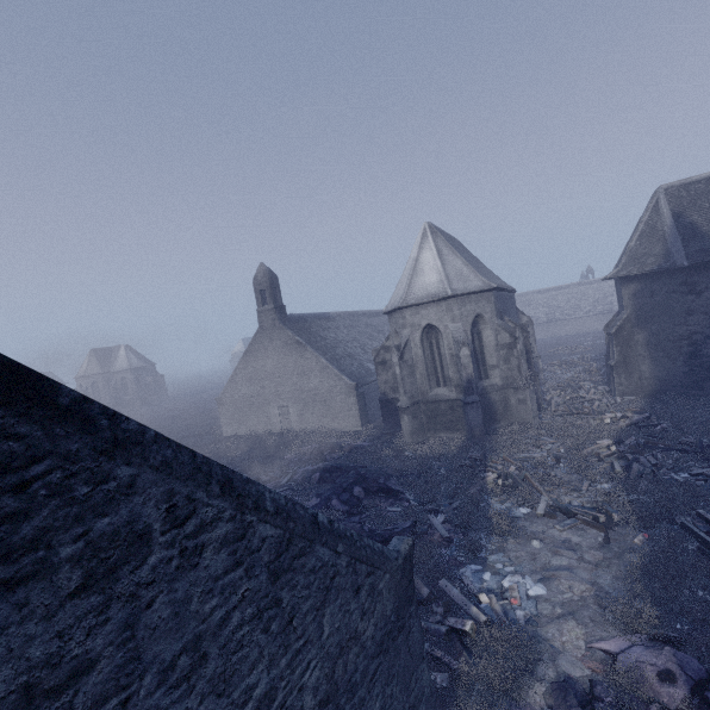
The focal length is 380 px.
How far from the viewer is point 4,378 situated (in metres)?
2.14

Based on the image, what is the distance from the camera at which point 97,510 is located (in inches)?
94.0

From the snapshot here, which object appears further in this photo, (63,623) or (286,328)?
(286,328)

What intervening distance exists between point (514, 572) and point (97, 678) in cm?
961

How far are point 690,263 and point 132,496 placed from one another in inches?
950

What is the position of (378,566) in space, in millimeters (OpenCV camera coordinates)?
(300, 2671, 4830)

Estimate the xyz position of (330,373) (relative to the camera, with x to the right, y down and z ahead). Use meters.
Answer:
(-1.69, 1.31, 26.98)

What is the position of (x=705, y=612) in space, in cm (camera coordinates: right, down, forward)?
(655, 481, 696)

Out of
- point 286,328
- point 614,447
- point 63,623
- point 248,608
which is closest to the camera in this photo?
point 63,623

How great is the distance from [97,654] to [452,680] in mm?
6752

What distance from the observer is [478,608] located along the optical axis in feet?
27.3

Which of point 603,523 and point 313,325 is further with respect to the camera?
point 313,325

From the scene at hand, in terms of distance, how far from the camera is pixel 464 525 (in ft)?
37.4

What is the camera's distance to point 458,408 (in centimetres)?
1991

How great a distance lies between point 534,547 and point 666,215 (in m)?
20.2

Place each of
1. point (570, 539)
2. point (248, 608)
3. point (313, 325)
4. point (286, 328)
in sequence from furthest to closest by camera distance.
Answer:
point (313, 325) > point (286, 328) > point (570, 539) > point (248, 608)

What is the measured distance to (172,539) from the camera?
274 cm

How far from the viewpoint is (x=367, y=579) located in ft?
15.1

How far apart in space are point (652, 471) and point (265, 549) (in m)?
13.8

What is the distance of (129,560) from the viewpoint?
8.20 feet

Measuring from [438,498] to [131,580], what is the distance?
1255cm

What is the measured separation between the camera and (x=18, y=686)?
2012mm

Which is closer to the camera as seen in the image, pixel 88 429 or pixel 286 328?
pixel 88 429
